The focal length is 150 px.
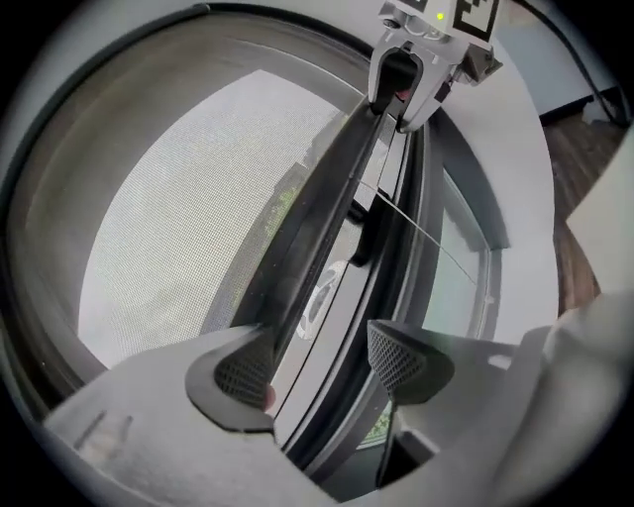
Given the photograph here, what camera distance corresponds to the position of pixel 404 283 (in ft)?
0.489

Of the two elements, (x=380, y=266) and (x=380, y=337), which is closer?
(x=380, y=337)

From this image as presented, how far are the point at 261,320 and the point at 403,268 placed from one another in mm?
152

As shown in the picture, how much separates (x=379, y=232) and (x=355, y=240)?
0.108ft

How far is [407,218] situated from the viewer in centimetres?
17.4

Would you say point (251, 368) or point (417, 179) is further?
point (417, 179)

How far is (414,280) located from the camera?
15.1 cm

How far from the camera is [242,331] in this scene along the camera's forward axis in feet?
0.277

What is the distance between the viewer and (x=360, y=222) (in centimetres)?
18.2

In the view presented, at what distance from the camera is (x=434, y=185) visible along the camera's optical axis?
0.204 meters

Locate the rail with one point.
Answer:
[337,198]

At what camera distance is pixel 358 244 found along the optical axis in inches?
6.90

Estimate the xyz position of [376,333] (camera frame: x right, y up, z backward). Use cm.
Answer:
(4.4, -6.3, -10.1)

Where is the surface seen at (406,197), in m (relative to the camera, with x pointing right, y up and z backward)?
(0.123, 0.074, -0.186)

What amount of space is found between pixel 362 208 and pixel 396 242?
0.060 meters

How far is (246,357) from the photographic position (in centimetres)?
7.2

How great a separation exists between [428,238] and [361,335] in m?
0.149

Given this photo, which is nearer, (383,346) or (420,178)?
(383,346)
